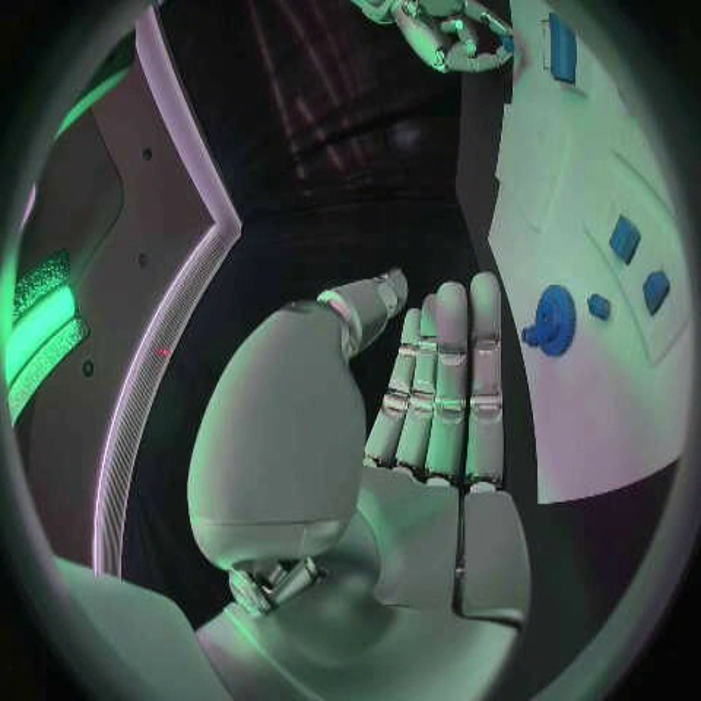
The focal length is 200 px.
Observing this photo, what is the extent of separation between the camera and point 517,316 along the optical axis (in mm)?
171

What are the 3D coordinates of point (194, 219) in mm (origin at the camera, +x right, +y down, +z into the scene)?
(-1236, -819, 1123)

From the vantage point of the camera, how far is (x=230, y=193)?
1172mm

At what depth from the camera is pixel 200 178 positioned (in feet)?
3.314

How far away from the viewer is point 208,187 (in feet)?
3.522

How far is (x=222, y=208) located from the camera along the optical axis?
1211 mm

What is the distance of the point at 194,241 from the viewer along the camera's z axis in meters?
1.174

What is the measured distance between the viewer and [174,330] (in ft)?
3.244

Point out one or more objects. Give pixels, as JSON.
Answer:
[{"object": "ridged wheel", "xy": [551, 319]}]

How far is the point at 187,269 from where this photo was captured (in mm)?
1119

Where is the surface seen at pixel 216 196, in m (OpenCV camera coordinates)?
(-1.057, -0.955, 1.139)
